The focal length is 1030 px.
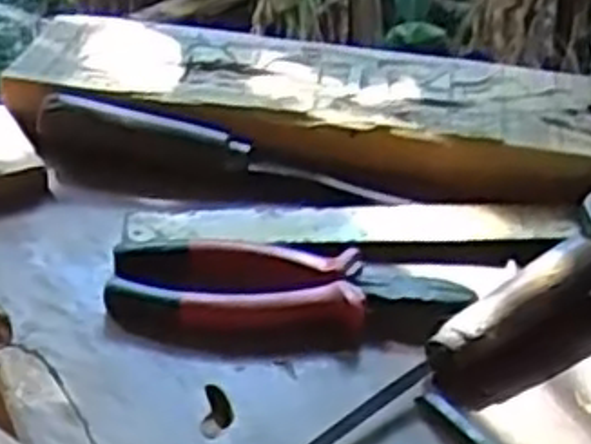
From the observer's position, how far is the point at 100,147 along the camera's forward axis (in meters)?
0.632

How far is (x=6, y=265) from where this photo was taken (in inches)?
22.33

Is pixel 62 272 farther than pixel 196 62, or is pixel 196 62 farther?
pixel 196 62

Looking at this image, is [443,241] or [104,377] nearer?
[104,377]

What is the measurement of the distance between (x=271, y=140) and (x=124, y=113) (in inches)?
3.64

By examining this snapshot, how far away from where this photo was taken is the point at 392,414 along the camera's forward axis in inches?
18.83

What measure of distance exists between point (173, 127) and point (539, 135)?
22.3 cm

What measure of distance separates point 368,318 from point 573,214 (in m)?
0.157

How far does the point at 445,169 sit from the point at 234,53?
17.1 cm

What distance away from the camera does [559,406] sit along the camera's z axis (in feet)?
1.619

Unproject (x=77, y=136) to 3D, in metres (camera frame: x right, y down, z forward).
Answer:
(-0.135, -0.052, 0.637)

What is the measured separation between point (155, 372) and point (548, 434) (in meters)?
0.189

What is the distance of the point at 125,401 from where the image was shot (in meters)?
0.483

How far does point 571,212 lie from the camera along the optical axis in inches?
23.69

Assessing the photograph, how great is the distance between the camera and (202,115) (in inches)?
25.15

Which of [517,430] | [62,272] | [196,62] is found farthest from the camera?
[196,62]

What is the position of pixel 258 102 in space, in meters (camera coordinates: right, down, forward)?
(-0.024, -0.075, 0.656)

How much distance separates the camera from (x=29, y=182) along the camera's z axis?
61.7 centimetres

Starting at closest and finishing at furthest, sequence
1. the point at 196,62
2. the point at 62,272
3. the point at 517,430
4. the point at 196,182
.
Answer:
1. the point at 517,430
2. the point at 62,272
3. the point at 196,182
4. the point at 196,62

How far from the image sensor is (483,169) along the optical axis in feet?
2.034

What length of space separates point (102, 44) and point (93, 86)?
0.161ft

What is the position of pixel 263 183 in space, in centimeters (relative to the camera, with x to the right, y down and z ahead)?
(-1.9, -2.3, 62.1)
